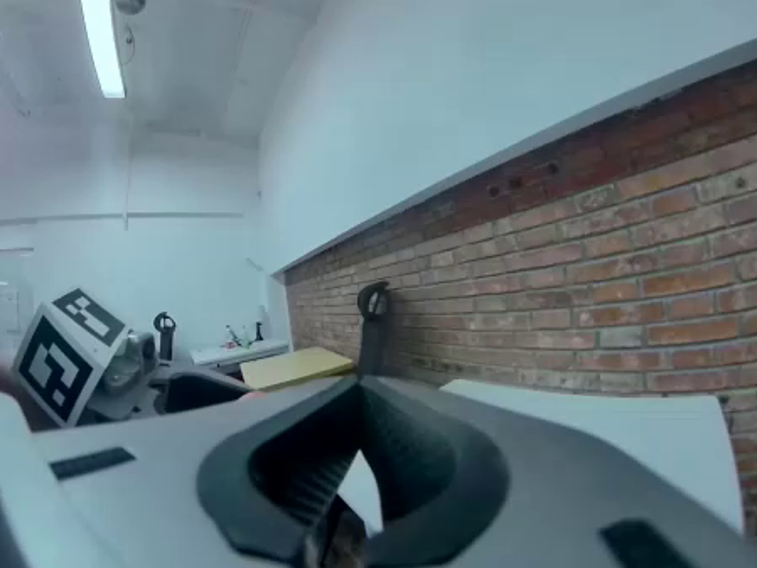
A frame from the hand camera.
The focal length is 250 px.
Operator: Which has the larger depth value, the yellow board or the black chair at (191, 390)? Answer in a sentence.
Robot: Between the yellow board and the black chair at (191, 390), the greater distance from the camera belongs to the yellow board.
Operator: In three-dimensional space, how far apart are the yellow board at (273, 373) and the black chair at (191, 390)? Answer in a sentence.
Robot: Measured in 3D, the distance from the yellow board at (273, 373) to the black chair at (191, 390) is 1.25 metres.
